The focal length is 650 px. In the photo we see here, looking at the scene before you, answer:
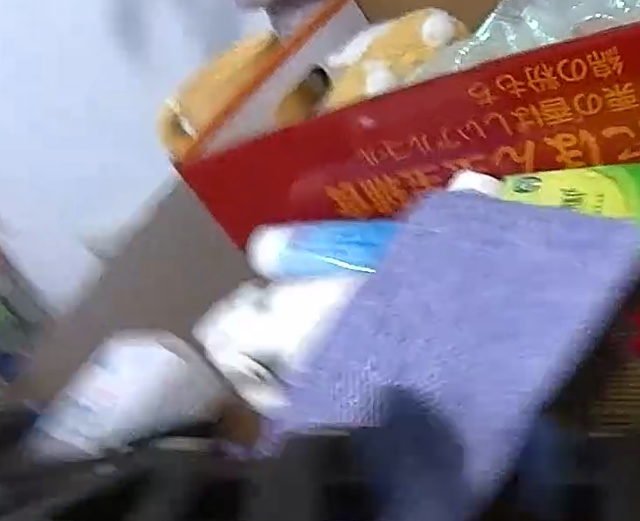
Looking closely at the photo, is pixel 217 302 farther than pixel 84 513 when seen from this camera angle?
Yes

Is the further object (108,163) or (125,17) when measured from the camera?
(108,163)

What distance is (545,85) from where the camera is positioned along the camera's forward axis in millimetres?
209

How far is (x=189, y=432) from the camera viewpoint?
254 millimetres

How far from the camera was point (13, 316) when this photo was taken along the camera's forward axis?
1.666 meters

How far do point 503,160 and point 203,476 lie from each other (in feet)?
0.635

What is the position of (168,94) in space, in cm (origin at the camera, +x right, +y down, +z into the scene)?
(-21.8, -22.4, 87.0)

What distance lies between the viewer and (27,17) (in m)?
0.917

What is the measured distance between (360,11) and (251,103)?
0.475ft

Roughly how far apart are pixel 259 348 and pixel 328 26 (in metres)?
0.284

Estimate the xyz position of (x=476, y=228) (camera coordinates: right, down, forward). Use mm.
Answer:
(39, -8, 159)

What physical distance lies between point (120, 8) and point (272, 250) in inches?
25.45

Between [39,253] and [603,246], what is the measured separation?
5.201ft

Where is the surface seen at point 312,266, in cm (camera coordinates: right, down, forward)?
(-0.3, 0.2, 27.2)

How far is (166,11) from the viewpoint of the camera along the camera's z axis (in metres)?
0.764

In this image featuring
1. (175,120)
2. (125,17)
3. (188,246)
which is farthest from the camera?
(125,17)

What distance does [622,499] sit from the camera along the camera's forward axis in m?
0.069

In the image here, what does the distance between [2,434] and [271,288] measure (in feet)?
0.467

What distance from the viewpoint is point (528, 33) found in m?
0.288

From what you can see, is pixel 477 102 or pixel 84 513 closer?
pixel 84 513

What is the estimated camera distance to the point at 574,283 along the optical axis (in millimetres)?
131

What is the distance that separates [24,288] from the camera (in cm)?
171.4

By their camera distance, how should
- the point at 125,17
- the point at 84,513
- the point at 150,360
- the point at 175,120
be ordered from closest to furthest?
the point at 84,513 → the point at 150,360 → the point at 175,120 → the point at 125,17
